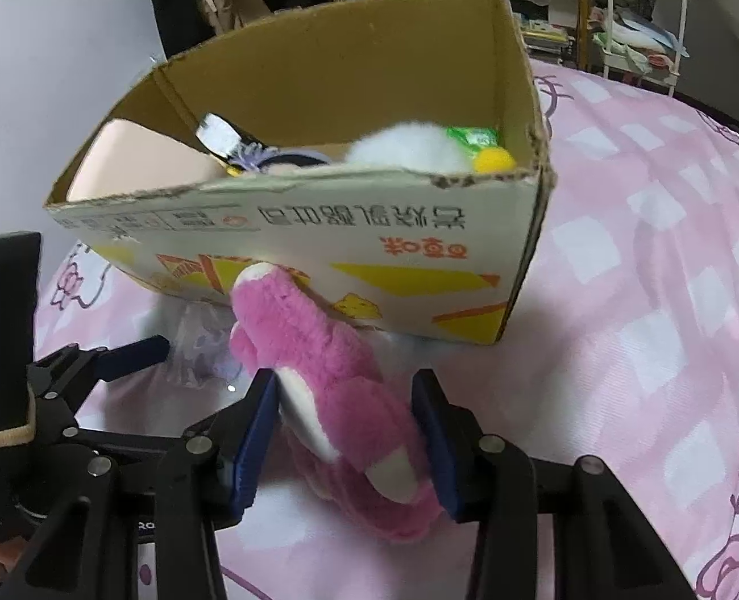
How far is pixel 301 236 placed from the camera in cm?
10.2

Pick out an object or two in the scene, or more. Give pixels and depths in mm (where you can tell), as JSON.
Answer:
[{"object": "cardboard box", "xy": [381, 252], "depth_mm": 102}, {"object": "pink Hello Kitty bedsheet", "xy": [660, 309]}]

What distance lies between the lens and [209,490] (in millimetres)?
64

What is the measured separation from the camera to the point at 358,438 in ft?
0.330

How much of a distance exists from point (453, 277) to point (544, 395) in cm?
8.0

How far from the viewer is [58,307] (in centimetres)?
27.4

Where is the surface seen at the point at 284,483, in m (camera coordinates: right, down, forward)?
(-0.039, 0.089, 0.148)

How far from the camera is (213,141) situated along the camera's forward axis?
0.179 meters

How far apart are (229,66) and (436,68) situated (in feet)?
0.446

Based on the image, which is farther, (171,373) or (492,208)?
(171,373)

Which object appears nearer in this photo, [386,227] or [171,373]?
[386,227]

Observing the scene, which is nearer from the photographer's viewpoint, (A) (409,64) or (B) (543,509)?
(B) (543,509)

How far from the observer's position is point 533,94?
7.6 cm

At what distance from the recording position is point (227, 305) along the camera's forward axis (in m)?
0.196

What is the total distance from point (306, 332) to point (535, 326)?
0.108 metres

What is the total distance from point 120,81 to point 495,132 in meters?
1.198

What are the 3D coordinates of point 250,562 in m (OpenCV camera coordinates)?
(-0.055, 0.130, 0.130)

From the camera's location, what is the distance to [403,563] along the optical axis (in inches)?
4.84
